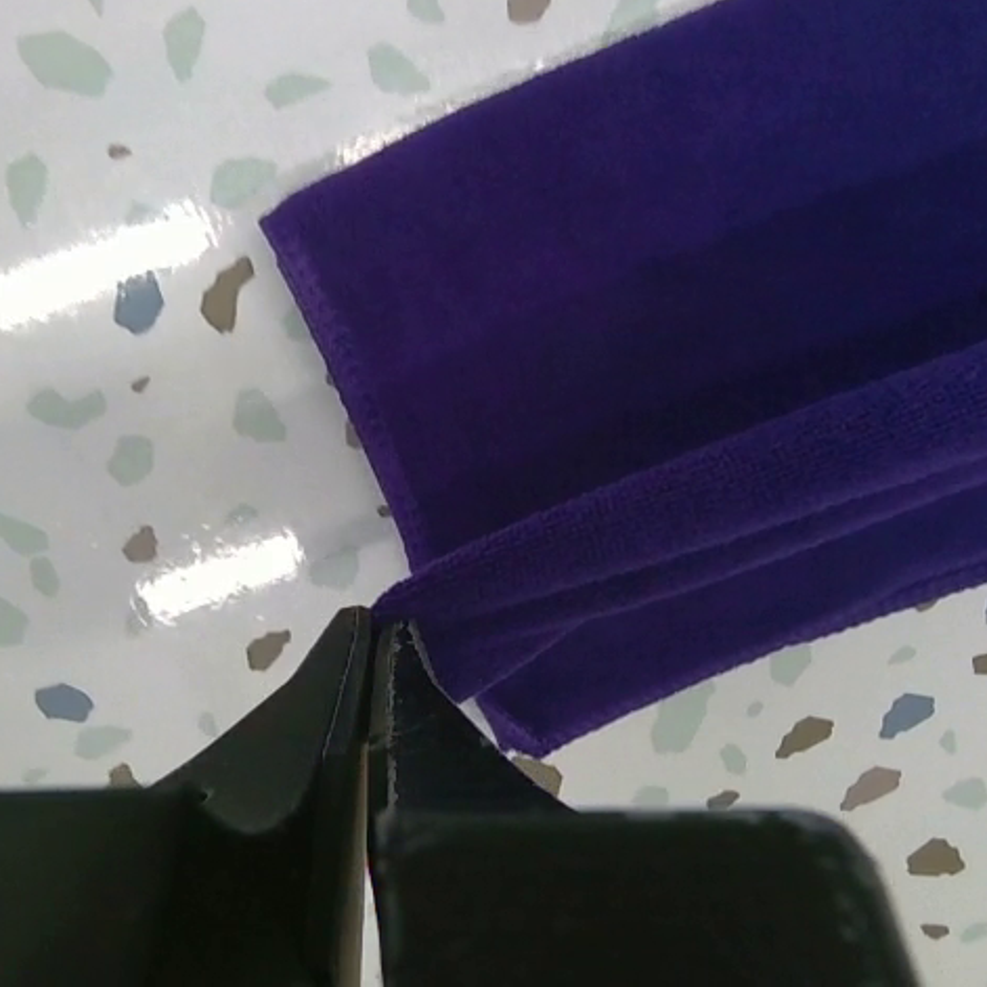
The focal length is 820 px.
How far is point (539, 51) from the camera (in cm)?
19.2
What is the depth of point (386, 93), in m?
0.193
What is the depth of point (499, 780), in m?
0.076
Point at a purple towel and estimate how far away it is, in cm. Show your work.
Location: (692, 327)
Endpoints: (629, 39), (850, 623)
Apparent size = √((850 − 629)² + (623 − 39)²) = 624 px
Actual size ≈ 16.7 cm
Depth = focal length × actual size ÷ apparent size = 820 × 16.7 ÷ 624 = 21.9 cm
